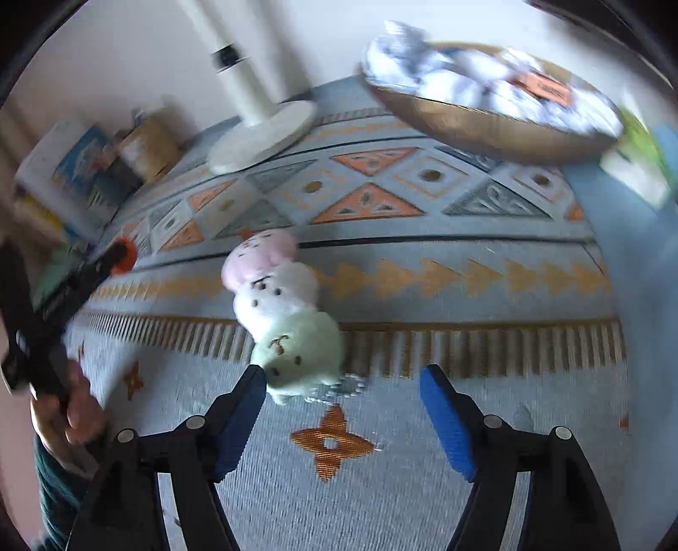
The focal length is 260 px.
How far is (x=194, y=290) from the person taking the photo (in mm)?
204

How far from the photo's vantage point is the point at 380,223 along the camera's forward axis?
0.594ft

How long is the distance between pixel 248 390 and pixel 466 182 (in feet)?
0.66

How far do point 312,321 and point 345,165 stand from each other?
16.3cm

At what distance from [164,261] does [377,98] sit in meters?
0.27

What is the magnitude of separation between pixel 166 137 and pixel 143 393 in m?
0.45

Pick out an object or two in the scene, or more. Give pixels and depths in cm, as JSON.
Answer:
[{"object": "orange", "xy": [123, 254], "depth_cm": 19.2}]

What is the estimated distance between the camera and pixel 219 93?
346 mm

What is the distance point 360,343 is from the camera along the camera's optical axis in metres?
0.14

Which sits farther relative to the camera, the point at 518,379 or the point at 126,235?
the point at 126,235

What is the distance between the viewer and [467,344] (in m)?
0.12

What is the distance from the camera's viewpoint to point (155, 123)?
33.6cm

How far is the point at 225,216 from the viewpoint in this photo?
243 mm

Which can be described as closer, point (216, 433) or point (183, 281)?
point (216, 433)

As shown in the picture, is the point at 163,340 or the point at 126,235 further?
the point at 126,235

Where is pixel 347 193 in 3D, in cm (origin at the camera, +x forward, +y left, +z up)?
(20.6, -0.7, 6.7)

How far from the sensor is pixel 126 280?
26.2 cm

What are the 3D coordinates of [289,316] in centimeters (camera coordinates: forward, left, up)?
(12.5, 2.4, -2.0)
